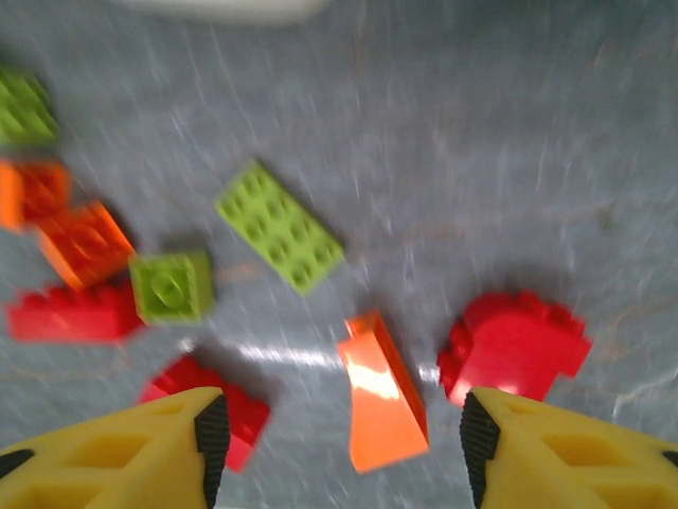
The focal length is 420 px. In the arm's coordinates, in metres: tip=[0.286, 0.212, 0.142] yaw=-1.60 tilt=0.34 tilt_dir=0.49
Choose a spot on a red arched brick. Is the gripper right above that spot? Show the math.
Red arched brick: pixel (514, 350)
Spot straight below the gripper: (386, 282)
Error right in the image ≈ 0.058 m
Error up in the image ≈ -0.020 m
Image right, in the arm's axes = (cos(yaw), sin(yaw)) = (cos(-1.60), sin(-1.60)) = (-0.029, -1.000)
Image up, in the arm's axes = (-sin(yaw), cos(yaw)) = (1.000, -0.029)
Move = error right × image right + error up × image up = 0.058 × (-0.029, -1.000) + (-0.020) × (1.000, -0.029) = (-0.022, -0.057) m
Goal = tip + move = (0.286, 0.212) + (-0.022, -0.057) = (0.264, 0.155) m
Length of the move = √((-0.022)² + (-0.057)²) = 0.061 m
Lined up (within 0.02 m)? 0.061 ≥ 0.02, so no
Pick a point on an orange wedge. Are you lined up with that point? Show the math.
Orange wedge: pixel (381, 398)
Spot straight below the gripper: (386, 282)
Error right in the image ≈ 0.000 m
Error up in the image ≈ -0.047 m
Image right, in the arm's axes = (cos(yaw), sin(yaw)) = (cos(-1.60), sin(-1.60)) = (-0.029, -1.000)
Image up, in the arm's axes = (-sin(yaw), cos(yaw)) = (1.000, -0.029)
Move = error right × image right + error up × image up = 0.000 × (-0.029, -1.000) + (-0.047) × (1.000, -0.029) = (-0.047, 0.001) m
Goal = tip + move = (0.286, 0.212) + (-0.047, 0.001) = (0.239, 0.213) m
Length of the move = √((-0.047)² + 0.001²) = 0.047 m
Lined up (within 0.02 m)? 0.047 ≥ 0.02, so no
